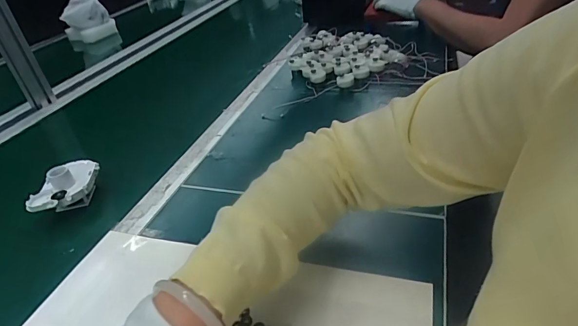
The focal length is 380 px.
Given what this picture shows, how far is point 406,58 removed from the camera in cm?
77.1

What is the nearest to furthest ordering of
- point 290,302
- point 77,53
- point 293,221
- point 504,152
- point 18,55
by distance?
point 504,152 → point 293,221 → point 290,302 → point 18,55 → point 77,53

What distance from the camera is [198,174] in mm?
541

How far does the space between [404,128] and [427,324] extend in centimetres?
17.2

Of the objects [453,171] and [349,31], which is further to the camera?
[349,31]

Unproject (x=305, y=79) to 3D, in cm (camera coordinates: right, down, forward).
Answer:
(3.2, -16.4, 75.2)

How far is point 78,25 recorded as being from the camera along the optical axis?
1.12m

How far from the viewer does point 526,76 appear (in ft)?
0.74

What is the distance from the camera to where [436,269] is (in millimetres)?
366

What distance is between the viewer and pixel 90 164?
54.9 centimetres

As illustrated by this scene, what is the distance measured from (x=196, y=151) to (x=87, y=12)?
0.79 m

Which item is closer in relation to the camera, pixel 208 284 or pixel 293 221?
pixel 208 284

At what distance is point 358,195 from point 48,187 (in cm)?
40.9

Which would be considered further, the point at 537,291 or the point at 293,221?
the point at 293,221

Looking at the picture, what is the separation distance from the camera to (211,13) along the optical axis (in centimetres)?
140.9

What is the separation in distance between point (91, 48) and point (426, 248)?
1178 mm

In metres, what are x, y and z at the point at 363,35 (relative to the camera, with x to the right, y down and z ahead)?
(0.172, -0.294, 0.881)

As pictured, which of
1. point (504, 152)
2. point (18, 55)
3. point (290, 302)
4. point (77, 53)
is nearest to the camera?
point (504, 152)

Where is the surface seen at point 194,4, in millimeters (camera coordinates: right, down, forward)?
(-382, -643, 1543)

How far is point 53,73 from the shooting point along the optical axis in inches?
48.65

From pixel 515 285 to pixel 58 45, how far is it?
4.397 ft

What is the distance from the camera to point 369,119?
13.27 inches

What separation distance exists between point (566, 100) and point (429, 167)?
3.96 inches
